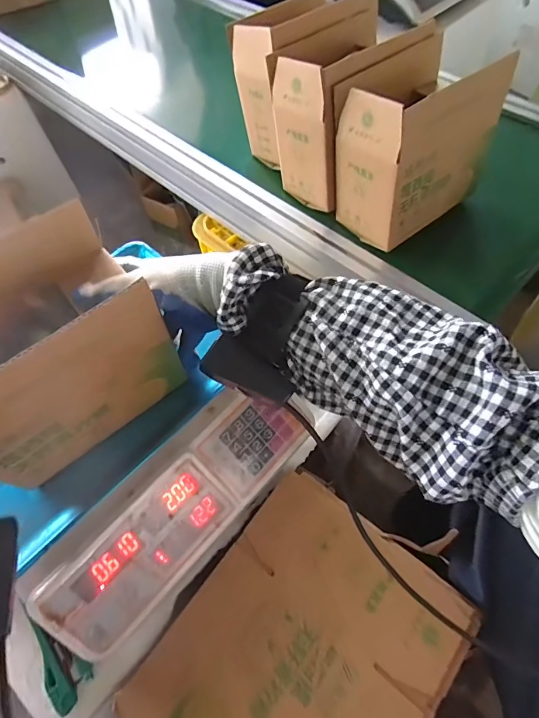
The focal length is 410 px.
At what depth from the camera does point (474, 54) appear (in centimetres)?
150.8

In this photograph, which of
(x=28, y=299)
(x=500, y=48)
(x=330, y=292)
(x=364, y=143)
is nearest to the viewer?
(x=330, y=292)

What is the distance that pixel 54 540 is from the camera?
35.9cm

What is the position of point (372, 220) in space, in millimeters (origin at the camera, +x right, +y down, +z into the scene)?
(131, -178, 520)

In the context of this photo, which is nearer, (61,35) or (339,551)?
(339,551)

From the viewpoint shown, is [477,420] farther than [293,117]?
No

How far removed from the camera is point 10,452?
0.315 meters

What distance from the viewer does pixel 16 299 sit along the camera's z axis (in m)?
0.328

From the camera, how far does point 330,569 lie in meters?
0.415

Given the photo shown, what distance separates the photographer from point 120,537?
393mm

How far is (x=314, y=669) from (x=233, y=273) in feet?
1.192

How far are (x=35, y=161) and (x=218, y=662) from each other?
123.0cm

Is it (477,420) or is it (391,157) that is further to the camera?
(391,157)

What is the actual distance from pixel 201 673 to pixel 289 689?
83mm

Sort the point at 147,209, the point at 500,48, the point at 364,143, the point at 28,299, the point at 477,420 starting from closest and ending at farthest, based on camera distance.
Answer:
the point at 477,420 → the point at 28,299 → the point at 364,143 → the point at 147,209 → the point at 500,48

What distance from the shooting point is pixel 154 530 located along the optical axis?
1.320 ft

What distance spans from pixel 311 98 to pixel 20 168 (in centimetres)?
94.6

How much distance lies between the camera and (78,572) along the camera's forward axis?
1.235 ft

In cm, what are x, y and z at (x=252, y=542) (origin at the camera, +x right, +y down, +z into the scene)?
(-1.8, 19.4, 43.0)

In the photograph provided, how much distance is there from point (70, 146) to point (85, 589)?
1.186 meters

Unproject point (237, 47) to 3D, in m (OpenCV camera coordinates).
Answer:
(-0.044, -0.426, 0.555)

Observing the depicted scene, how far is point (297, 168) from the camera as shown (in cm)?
56.6

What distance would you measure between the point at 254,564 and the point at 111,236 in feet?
3.820
